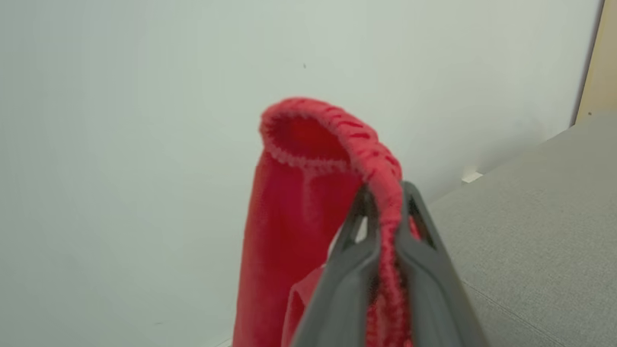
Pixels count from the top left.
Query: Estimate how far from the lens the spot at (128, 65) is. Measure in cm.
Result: Roughly 54.6 cm from the viewpoint.
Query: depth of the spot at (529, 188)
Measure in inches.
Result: It's about 28.6 in away.
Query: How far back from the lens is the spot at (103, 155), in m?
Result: Roughly 0.566 m.
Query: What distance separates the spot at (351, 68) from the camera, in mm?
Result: I'd say 748 mm.
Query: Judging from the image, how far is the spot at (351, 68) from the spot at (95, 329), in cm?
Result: About 62.6 cm apart.
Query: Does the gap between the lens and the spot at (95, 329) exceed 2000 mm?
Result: No
